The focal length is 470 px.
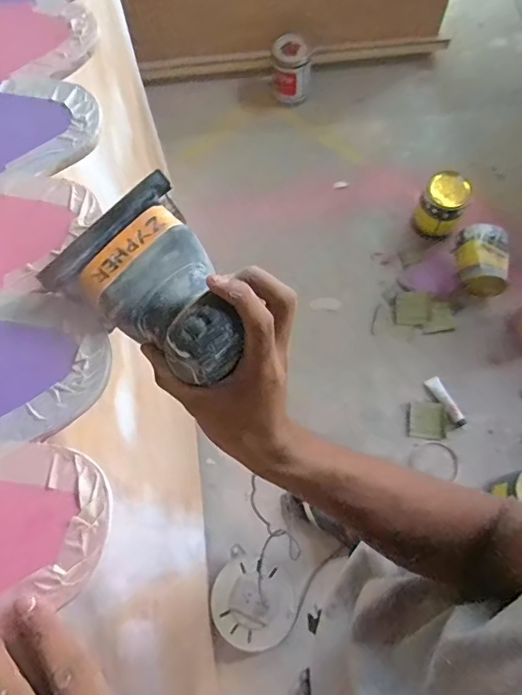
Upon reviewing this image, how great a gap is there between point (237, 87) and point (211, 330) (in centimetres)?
212.9

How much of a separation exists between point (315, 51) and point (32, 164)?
6.865 ft

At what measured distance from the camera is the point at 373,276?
180.9 centimetres

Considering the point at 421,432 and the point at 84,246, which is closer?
the point at 84,246

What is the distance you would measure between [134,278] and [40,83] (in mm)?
240

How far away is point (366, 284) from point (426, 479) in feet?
4.891

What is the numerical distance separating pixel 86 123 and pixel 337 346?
4.211 feet

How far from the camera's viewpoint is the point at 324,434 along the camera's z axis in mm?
1566

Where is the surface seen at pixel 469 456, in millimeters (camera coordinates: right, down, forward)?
(657, 343, 1505)

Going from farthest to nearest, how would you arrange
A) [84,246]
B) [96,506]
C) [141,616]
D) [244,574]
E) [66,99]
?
[244,574] → [141,616] → [66,99] → [84,246] → [96,506]

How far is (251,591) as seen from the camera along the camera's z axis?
132.2 cm

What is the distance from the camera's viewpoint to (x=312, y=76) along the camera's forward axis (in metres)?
2.108

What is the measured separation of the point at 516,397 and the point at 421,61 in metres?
1.516

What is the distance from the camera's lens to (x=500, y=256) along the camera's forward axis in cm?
158.3

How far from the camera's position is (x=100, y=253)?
0.320 meters

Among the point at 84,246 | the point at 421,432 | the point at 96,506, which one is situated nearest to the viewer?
the point at 96,506

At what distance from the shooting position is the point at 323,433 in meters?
1.567

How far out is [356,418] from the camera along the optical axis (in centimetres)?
156.2

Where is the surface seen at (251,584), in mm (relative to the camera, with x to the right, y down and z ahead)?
(-27, 650, 1327)

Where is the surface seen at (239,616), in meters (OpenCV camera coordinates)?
(-0.057, 0.726, 1.305)

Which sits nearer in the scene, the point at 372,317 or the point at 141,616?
the point at 141,616

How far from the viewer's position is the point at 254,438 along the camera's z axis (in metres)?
0.358
